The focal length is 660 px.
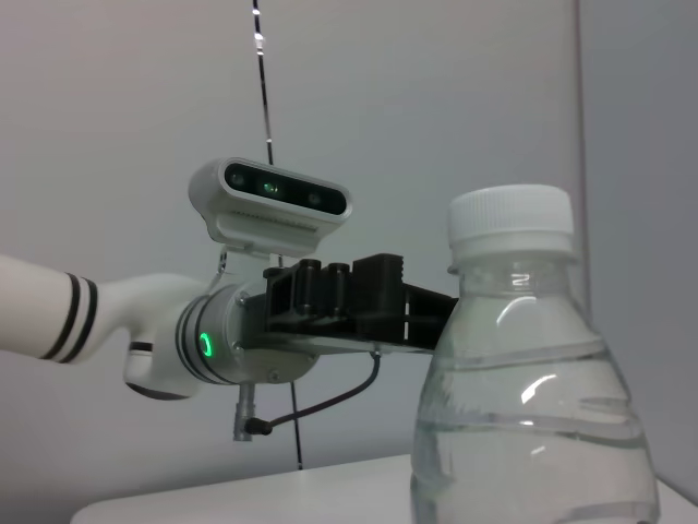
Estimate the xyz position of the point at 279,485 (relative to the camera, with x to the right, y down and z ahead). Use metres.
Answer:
(-0.082, 0.237, 0.711)

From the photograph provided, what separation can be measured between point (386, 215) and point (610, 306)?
27.0 centimetres

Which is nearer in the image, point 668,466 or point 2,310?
point 2,310

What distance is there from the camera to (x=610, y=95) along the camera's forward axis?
27.85 inches

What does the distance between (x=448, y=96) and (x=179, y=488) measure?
53.2 centimetres

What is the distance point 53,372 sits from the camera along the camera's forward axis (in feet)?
2.314

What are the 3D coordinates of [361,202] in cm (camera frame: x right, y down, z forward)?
(0.6, -6.9, 74.1)

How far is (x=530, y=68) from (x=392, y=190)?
207 millimetres

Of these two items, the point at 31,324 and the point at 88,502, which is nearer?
the point at 31,324

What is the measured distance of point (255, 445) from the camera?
2.509ft

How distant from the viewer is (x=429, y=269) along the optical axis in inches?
30.01

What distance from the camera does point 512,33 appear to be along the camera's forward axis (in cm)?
73.9

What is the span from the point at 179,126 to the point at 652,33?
47.6cm

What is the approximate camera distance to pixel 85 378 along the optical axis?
2.339ft

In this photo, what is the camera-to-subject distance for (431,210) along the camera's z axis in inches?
29.63

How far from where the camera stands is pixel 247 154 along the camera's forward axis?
71.6cm

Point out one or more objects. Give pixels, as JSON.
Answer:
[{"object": "bottle", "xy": [533, 394]}]

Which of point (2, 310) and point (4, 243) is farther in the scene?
point (4, 243)
